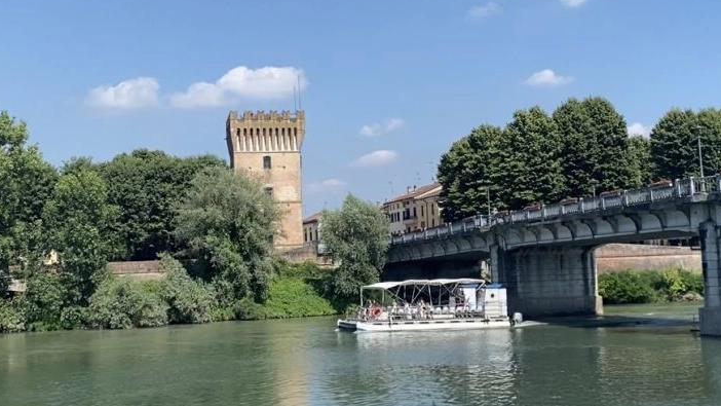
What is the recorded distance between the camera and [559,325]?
68.2 meters

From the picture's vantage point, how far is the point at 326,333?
66348 mm

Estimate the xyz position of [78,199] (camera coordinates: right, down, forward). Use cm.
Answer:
(-2455, -27, 7892)

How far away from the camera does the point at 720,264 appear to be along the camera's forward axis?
171 feet

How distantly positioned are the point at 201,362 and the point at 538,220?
30.2m

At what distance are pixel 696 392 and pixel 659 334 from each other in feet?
78.7

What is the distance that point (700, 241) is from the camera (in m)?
54.6

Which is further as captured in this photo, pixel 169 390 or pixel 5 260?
pixel 5 260

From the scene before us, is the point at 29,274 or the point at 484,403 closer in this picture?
the point at 484,403

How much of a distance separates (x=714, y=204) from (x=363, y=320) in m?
26.5

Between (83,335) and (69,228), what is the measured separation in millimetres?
11896

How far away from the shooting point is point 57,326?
77.0m

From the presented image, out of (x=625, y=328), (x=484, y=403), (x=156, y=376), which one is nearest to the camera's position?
(x=484, y=403)

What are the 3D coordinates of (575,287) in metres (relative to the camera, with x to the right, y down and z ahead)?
(18.86, 7.38, 80.42)

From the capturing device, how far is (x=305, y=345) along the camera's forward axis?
186 feet

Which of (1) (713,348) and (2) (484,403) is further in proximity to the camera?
(1) (713,348)

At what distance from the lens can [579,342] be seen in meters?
53.5

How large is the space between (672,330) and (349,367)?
82.9 feet

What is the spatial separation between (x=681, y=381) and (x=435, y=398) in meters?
10.1

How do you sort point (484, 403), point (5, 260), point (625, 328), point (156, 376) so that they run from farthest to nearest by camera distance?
point (5, 260) > point (625, 328) > point (156, 376) > point (484, 403)

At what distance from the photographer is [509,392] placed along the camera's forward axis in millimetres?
35029

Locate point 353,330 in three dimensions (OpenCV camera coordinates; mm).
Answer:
(-492, 9262, 66447)

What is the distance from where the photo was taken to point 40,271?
78.4 m
